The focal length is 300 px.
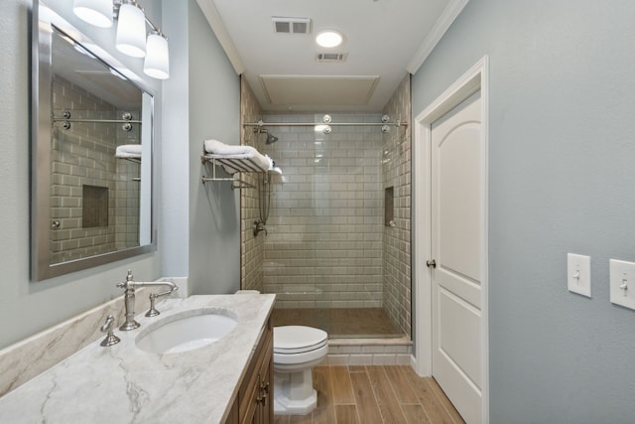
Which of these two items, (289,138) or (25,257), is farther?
(289,138)

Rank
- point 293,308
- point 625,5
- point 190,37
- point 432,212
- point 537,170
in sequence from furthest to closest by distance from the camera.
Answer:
point 293,308
point 432,212
point 190,37
point 537,170
point 625,5

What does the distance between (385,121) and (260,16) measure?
166 centimetres

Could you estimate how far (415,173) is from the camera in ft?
7.94

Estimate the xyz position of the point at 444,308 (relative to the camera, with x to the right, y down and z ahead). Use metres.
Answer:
(0.91, 0.69, 2.13)

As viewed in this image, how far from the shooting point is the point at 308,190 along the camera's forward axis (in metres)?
3.27

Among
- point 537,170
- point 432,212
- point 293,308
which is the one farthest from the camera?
point 293,308

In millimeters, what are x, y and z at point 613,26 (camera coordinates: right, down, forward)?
(818, -512, 821)

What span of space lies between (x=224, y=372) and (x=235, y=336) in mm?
239

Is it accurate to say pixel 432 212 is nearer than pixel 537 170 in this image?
No

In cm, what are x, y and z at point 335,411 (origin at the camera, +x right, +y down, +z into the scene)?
(12, 129, 193)

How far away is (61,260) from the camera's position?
91cm

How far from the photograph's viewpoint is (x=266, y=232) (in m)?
3.24

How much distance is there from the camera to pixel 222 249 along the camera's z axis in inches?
81.7

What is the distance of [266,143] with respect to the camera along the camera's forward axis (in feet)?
10.6

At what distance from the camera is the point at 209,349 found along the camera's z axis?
91 centimetres

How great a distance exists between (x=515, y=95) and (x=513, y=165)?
28 centimetres

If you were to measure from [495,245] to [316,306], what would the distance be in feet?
7.08

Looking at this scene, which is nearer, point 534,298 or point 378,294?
point 534,298

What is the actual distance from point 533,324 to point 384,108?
2796 millimetres

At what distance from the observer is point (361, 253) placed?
11.1ft

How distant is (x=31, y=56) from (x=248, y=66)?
1846mm

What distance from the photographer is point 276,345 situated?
6.34ft
